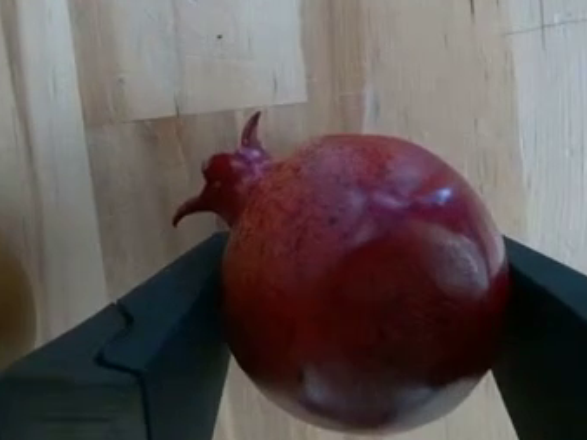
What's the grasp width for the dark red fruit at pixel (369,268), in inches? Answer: 2.3in
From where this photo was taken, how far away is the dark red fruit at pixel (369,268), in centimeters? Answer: 8.1cm
